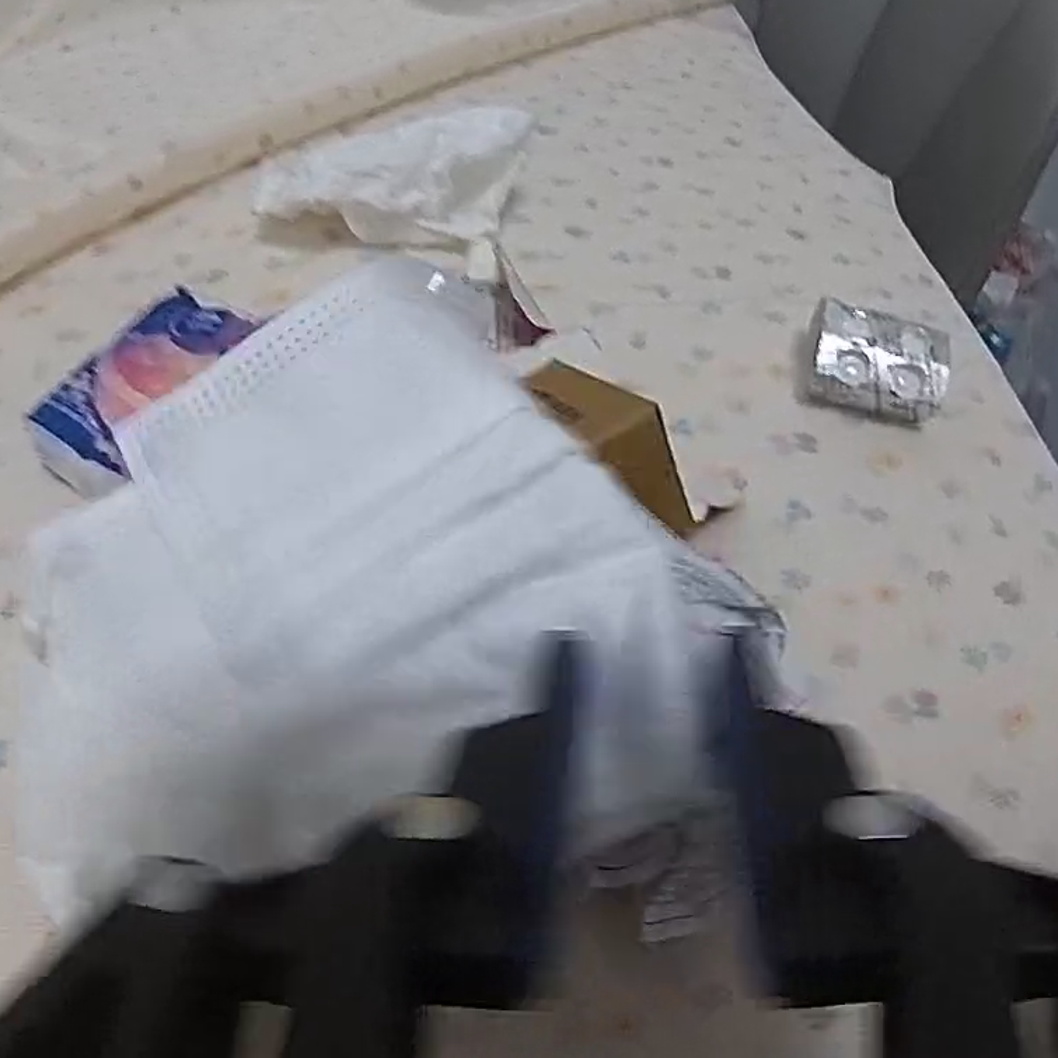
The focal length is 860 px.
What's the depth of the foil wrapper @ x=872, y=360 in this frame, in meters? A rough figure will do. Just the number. 0.25
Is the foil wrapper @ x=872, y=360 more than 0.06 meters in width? Nope
